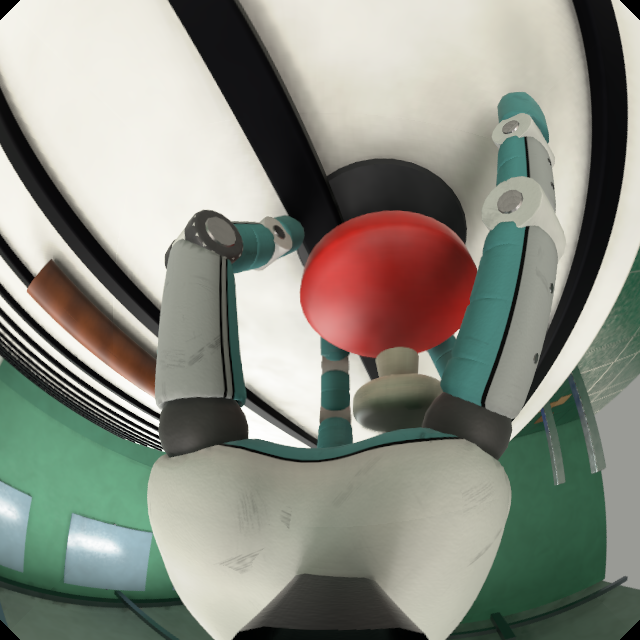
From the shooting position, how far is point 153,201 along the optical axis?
0.129 m

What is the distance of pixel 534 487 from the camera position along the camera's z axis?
2.878 meters

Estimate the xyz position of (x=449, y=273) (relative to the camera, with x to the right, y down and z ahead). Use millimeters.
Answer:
(47, -17, 88)

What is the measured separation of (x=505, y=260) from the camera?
0.138 feet

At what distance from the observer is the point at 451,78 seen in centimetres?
6.9

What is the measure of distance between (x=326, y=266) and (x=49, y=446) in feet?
12.976

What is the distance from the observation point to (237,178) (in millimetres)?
119

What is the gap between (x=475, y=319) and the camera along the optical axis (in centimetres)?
4.4

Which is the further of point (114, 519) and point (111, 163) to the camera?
point (114, 519)

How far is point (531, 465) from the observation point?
3159 mm

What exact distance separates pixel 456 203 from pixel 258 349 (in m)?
0.200

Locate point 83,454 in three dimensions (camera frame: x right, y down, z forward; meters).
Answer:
(-3.070, 1.746, 2.122)

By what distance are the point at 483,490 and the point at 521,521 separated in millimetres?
5483

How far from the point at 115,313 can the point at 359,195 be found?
0.871ft

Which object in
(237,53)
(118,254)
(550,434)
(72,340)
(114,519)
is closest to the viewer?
(237,53)

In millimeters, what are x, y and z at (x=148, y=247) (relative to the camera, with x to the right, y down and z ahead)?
(-123, -52, 156)

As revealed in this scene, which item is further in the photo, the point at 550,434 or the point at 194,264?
the point at 550,434

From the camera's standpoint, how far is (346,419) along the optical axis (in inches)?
5.57

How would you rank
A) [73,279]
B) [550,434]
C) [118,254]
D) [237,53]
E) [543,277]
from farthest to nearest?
1. [550,434]
2. [73,279]
3. [118,254]
4. [237,53]
5. [543,277]

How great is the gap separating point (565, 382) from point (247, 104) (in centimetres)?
343.6

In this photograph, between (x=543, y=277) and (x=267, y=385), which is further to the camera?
(x=267, y=385)

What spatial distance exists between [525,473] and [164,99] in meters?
5.605

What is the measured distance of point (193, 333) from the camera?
4.8 centimetres
